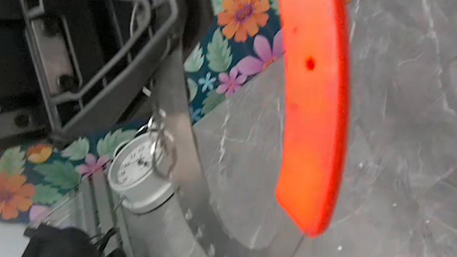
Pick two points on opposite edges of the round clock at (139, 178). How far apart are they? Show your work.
Physical size ≈ 11.5 cm
Edges: (127, 142), (150, 211)
Size in pixels = √((150 − 127)² + (211 − 142)²) = 73 px
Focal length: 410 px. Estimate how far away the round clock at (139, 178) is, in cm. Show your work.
Depth = focal length × physical size ÷ size in pixels = 410 × 11.5 ÷ 73 = 64.6 cm
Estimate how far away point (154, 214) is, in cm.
60.6
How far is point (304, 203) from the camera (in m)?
0.102
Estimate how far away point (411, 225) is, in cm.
42.1
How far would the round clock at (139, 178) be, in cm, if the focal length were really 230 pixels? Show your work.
Depth = focal length × physical size ÷ size in pixels = 230 × 11.5 ÷ 73 = 36.2 cm
